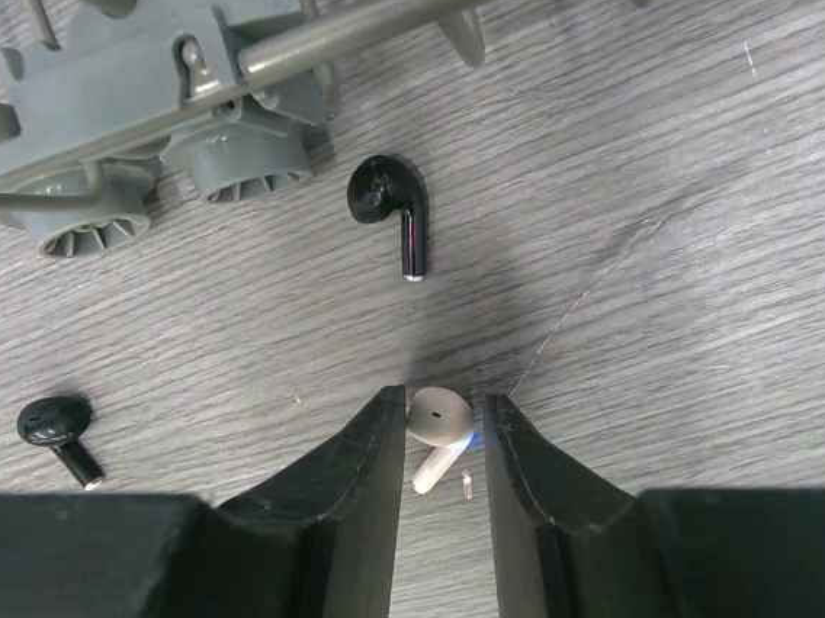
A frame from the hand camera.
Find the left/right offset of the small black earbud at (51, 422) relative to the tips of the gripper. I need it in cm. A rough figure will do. 12 cm left.
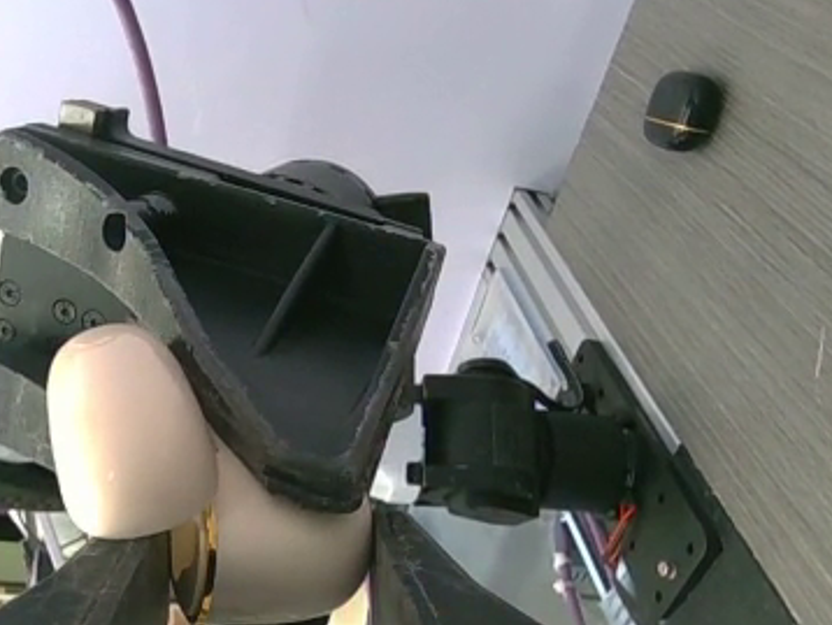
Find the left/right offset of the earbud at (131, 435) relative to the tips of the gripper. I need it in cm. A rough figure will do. 2 cm left.
